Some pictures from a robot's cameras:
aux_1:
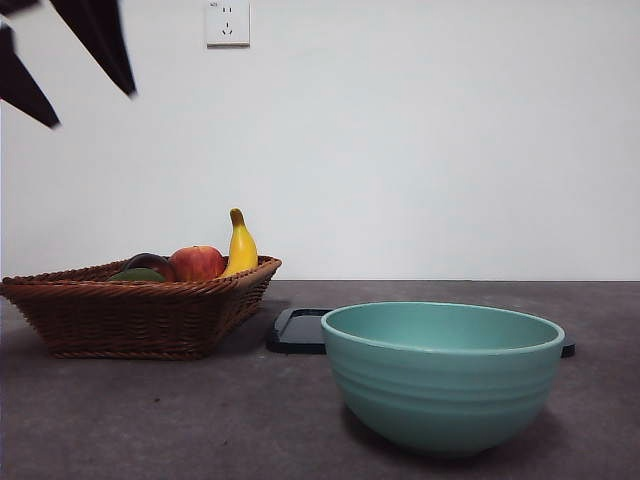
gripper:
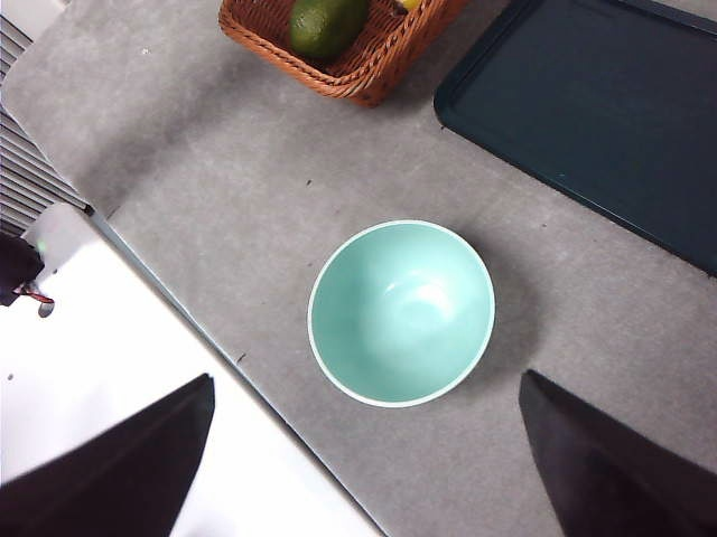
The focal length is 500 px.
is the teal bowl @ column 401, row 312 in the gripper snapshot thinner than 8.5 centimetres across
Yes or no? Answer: No
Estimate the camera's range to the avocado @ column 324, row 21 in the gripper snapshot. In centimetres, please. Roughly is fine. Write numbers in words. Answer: Forty-two centimetres
